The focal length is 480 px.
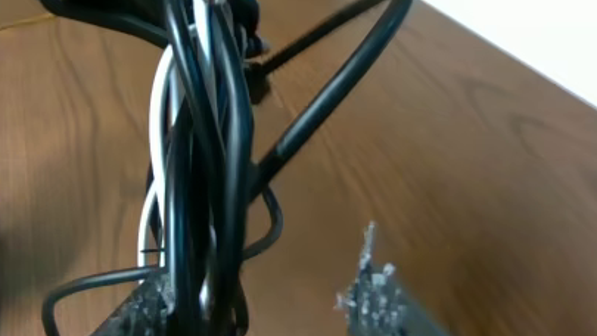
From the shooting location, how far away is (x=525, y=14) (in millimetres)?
671

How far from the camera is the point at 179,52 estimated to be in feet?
0.343

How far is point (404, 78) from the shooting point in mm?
682

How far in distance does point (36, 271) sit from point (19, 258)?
0.028 metres

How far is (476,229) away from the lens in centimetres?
50.2

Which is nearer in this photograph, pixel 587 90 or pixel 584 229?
pixel 584 229

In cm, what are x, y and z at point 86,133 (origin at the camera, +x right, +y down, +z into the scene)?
(-28.3, -4.6, 61.3)

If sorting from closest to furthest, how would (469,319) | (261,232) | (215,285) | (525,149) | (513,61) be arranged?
(215,285)
(469,319)
(261,232)
(525,149)
(513,61)

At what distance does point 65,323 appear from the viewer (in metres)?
0.429

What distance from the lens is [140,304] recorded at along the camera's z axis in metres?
0.077

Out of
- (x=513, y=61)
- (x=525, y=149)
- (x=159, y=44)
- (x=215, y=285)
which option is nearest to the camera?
(x=215, y=285)

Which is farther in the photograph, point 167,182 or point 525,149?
point 525,149

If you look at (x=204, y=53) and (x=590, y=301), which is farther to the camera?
(x=590, y=301)

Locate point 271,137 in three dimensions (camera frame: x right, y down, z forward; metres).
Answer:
(-0.035, -0.039, 0.601)

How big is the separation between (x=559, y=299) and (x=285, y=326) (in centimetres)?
24.2

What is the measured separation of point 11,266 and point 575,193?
0.593m

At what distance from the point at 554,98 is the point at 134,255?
21.88 inches

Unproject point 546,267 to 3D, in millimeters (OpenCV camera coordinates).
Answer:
(228, 91, 471)

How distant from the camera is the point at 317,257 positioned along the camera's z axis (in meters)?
0.479

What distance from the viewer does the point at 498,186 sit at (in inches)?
21.29

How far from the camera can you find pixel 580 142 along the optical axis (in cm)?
58.7

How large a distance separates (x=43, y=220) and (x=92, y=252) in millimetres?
82

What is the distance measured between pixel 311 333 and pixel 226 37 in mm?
363
